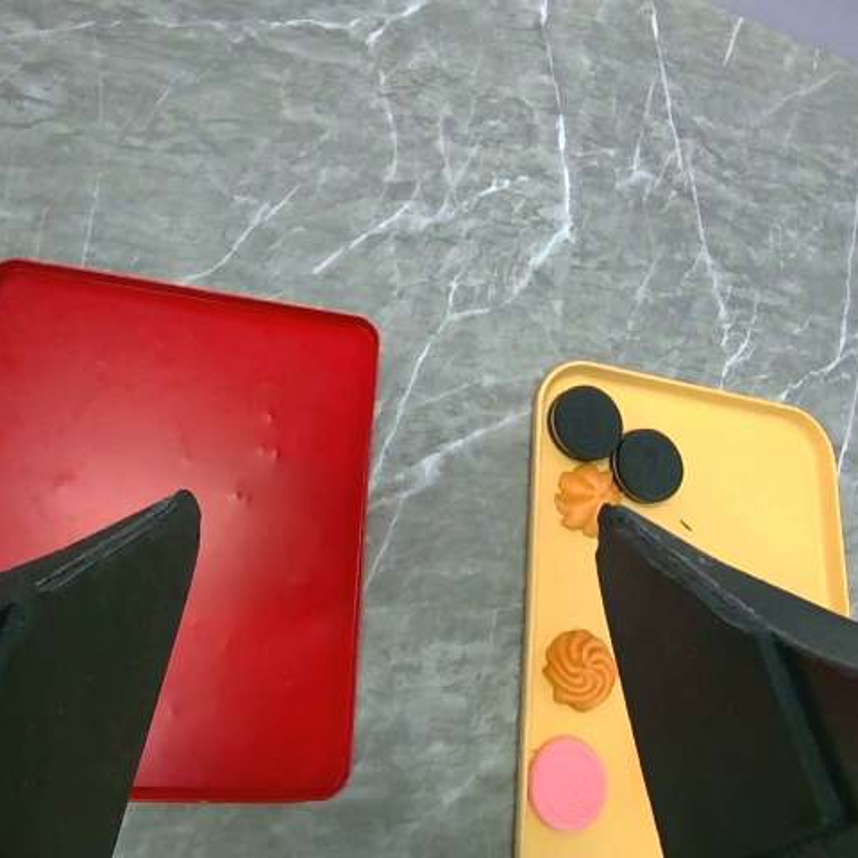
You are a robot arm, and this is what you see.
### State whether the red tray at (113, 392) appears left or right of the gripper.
The side of the gripper that the red tray at (113, 392) is on is the left.

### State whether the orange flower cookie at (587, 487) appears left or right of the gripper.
The side of the gripper that the orange flower cookie at (587, 487) is on is the right.

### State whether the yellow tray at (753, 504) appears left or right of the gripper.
The side of the gripper that the yellow tray at (753, 504) is on is the right.

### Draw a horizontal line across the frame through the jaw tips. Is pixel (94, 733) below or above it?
Pixel (94, 733) appears below the jaw tips in the frame.

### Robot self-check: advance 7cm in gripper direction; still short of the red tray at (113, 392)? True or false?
True

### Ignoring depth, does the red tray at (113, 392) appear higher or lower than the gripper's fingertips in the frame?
The red tray at (113, 392) is higher in the frame.

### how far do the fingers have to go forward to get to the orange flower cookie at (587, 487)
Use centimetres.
The axial distance from the jaws to the orange flower cookie at (587, 487) is 15.6cm.

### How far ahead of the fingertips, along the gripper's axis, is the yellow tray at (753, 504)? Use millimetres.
In the pointing direction, the distance still to close between the jaws and the yellow tray at (753, 504) is 172mm.

